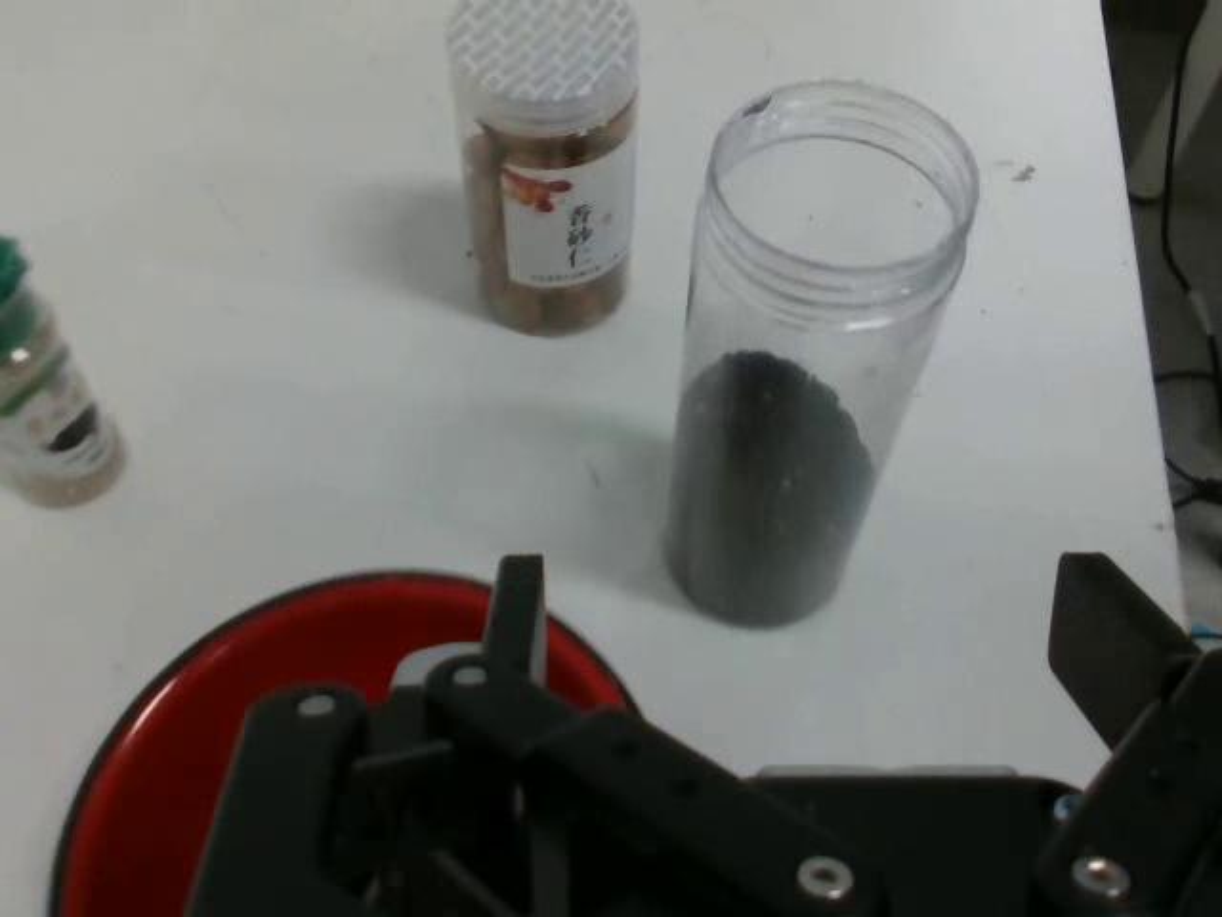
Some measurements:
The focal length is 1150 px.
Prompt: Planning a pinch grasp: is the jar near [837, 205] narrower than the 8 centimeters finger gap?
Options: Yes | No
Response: Yes

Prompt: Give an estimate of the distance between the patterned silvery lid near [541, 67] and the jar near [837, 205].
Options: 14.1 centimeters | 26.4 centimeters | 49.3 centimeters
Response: 14.1 centimeters

